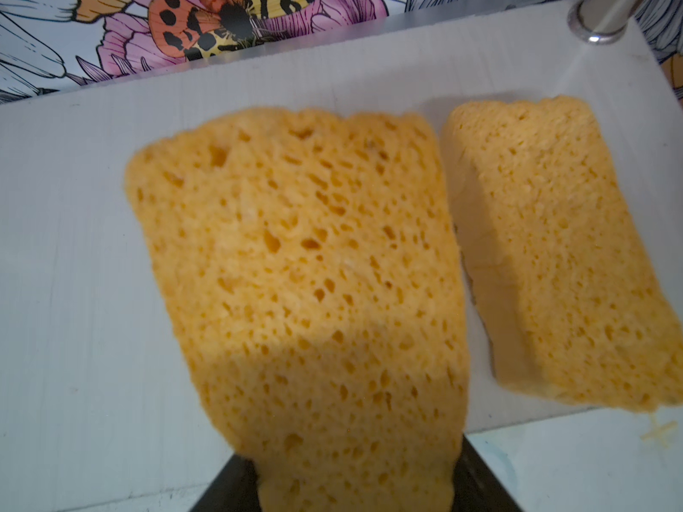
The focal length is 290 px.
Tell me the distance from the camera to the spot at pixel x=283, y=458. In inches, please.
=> 2.4
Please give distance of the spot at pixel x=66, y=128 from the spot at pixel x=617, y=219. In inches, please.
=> 10.4
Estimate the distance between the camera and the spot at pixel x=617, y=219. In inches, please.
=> 3.8
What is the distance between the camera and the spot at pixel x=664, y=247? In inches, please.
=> 4.9
